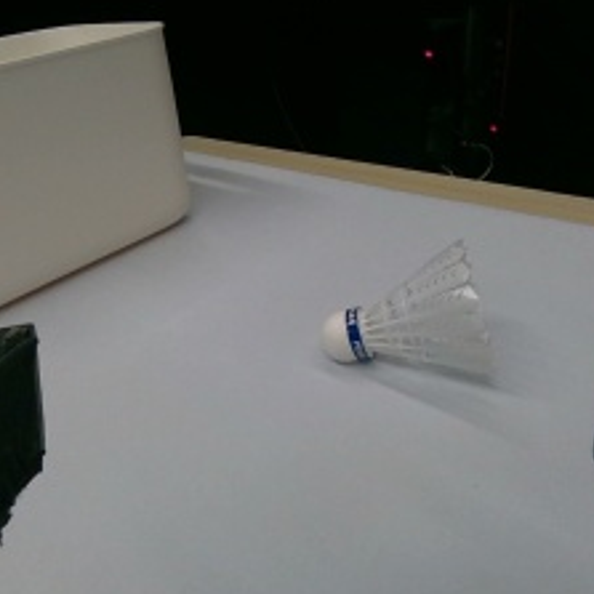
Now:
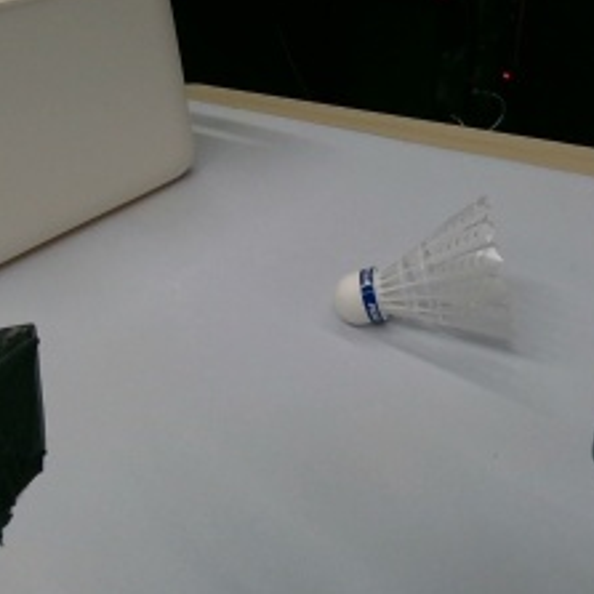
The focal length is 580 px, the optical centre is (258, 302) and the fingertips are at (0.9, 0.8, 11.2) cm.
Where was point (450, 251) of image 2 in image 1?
[429, 290]
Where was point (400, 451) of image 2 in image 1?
[386, 483]
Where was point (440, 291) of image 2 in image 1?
[422, 329]
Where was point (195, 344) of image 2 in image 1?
[188, 382]
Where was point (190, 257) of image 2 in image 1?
[184, 299]
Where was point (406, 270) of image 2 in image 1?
[389, 309]
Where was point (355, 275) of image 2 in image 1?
[341, 315]
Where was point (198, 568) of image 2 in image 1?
out of view
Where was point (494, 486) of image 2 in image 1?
[479, 515]
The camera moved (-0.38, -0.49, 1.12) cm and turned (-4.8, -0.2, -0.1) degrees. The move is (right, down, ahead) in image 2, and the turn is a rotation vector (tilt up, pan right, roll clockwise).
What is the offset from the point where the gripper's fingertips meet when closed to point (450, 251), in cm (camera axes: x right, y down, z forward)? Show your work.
Same point in image 1: (429, 290)
Lens distortion: small
Without the rotation = (429, 290) rotated by (4.8, 0.2, 0.1) degrees = (432, 241)
Disparity in x = 432 − 450 = -18 px
Pixels from centre = 432 − 258 = 174 px
Depth = (focal length × move right − pixels from centre × move ahead) / disparity = (580 × (-0.38) − 174 × 1.12) / (-18) = (-220.4 − 194.88) / (-18) = -415.28 / (-18) = 23.1 cm
Right of the camera = (x − centre x) × depth / focal length = (450 − 258) × 23.1 / 580 = 7.6 cm
Down from the camera = (y − centre y) × depth / focal length = (251 − 302) × 23.1 / 580 = -2.0 cm
Offset = (right, down, depth) − fingertips = (7.6, -2.0, 23.1) − (0.9, 0.8, 11.2) = (6.7, -2.8, 11.9) cm
Between the fingers? no
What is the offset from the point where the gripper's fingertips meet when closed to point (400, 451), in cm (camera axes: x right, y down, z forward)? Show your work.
Same point in image 1: (386, 483)
Lens distortion: small
Without the rotation = (386, 483) rotated by (4.8, 0.2, 0.1) degrees = (385, 431)
Disparity in y = 431 − 451 = -20 px
Pixels from centre = 431 − 302 = 129 px
Depth = (focal length × move down − pixels from centre × move ahead) / disparity = (580 × (-0.49) − 129 × 1.12) / (-20) = (-284.2 − 144.48) / (-20) = -428.68 / (-20) = 21.4 cm
Right of the camera = (x − centre x) × depth / focal length = (400 − 258) × 21.4 / 580 = 5.2 cm
Down from the camera = (y − centre y) × depth / focal length = (451 − 302) × 21.4 / 580 = 5.5 cm
Offset = (right, down, depth) − fingertips = (5.2, 5.5, 21.4) − (0.9, 0.8, 11.2) = (4.3, 4.7, 10.2) cm
Between the fingers? no
